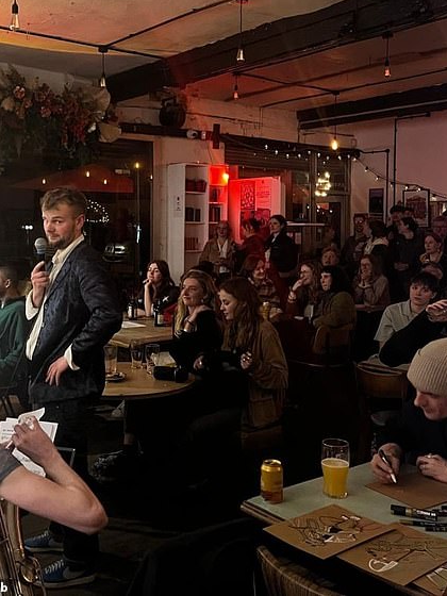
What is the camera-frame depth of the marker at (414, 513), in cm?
162.2
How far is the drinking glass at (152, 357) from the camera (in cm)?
340.4
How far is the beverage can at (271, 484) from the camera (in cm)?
174.2
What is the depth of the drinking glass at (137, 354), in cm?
341.8
